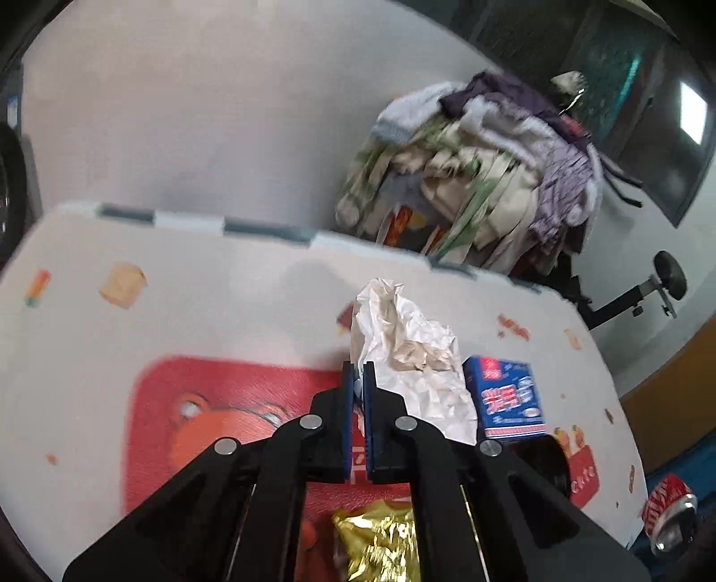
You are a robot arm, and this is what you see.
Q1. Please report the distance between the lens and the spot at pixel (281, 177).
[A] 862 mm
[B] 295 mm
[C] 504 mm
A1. [A] 862 mm

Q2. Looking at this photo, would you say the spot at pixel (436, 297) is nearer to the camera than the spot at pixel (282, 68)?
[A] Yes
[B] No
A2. [A] Yes

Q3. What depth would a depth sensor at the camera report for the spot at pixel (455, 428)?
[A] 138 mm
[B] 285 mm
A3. [A] 138 mm

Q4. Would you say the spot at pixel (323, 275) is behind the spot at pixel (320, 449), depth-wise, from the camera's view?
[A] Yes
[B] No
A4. [A] Yes

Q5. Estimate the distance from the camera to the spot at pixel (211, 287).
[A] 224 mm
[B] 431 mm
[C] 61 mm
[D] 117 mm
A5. [A] 224 mm

